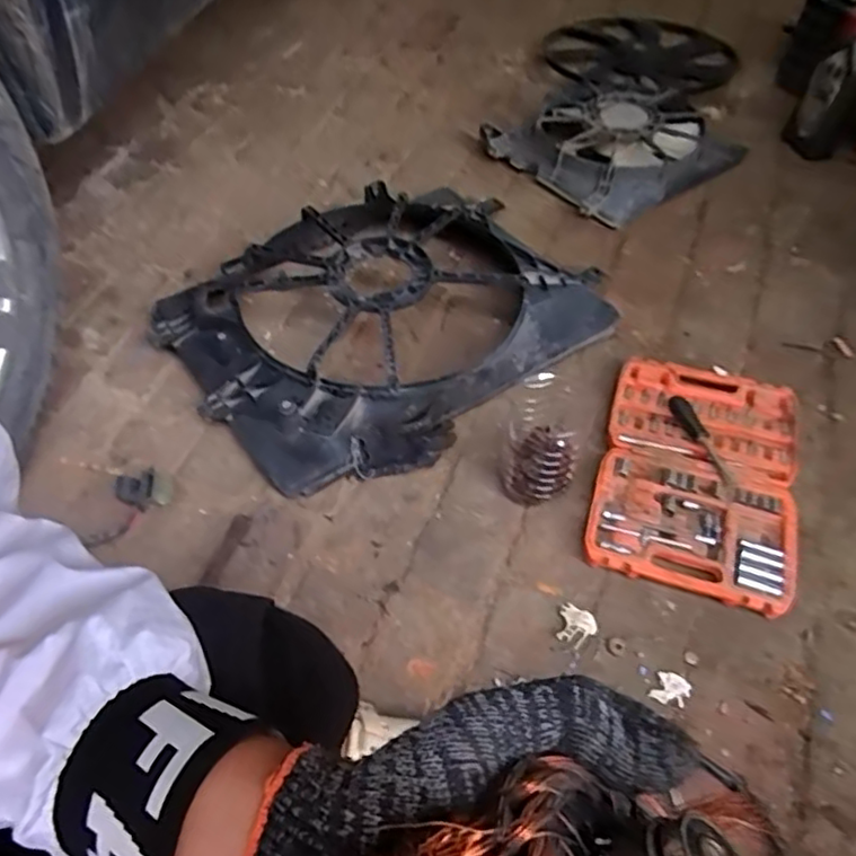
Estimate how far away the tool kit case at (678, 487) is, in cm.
94.1
